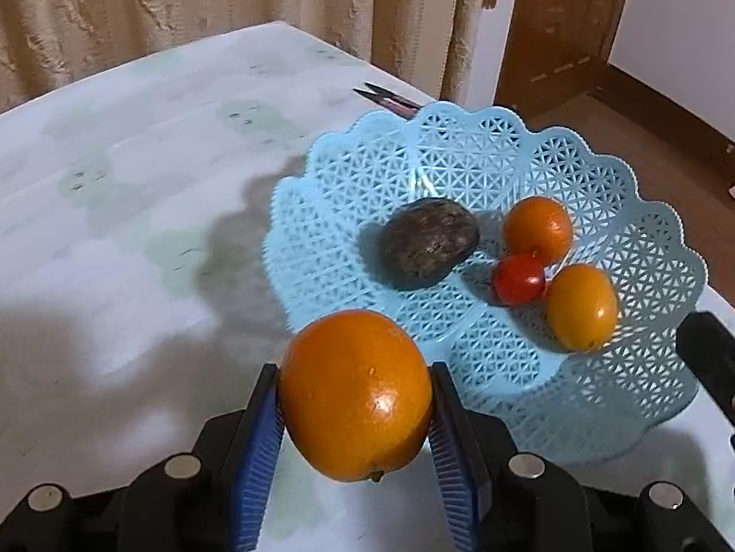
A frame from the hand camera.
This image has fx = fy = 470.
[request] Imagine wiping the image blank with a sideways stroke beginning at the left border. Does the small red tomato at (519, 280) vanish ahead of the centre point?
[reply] No
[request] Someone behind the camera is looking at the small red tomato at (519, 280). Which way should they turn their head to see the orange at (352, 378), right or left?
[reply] Left
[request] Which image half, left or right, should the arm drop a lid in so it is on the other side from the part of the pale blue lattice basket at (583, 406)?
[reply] Left
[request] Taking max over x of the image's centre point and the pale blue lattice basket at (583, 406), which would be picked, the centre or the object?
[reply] The object
